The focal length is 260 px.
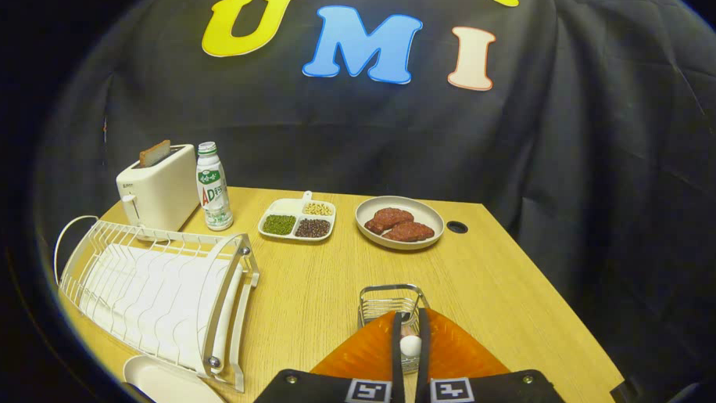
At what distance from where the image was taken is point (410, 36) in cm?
66.2

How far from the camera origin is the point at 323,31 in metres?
0.632

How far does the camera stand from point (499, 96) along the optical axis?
2.425 feet

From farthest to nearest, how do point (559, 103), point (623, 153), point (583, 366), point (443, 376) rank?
point (559, 103)
point (623, 153)
point (583, 366)
point (443, 376)

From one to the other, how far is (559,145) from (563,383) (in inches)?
34.58

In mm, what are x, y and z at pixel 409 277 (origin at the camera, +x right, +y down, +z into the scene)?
(82, 143, 398)

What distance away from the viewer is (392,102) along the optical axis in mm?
759

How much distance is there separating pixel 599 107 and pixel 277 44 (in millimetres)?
1075

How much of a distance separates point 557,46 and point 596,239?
881 millimetres

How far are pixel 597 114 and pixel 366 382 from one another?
0.982 meters

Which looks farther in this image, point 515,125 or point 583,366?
point 515,125

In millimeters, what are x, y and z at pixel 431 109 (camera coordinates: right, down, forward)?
(229, -354, 771)

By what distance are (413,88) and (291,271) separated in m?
0.703

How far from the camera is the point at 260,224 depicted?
50.6 cm

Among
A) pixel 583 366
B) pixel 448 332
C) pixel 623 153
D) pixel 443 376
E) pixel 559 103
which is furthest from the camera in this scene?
pixel 559 103

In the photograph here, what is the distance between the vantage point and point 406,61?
2.307ft

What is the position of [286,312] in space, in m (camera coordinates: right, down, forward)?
(-0.109, 0.174, 0.320)

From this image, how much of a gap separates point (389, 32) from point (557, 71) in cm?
65.7

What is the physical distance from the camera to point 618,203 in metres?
0.471

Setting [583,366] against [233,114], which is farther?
[233,114]

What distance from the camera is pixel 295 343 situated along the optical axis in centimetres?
26.9

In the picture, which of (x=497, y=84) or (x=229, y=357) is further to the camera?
(x=497, y=84)

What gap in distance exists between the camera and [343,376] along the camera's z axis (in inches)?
2.84
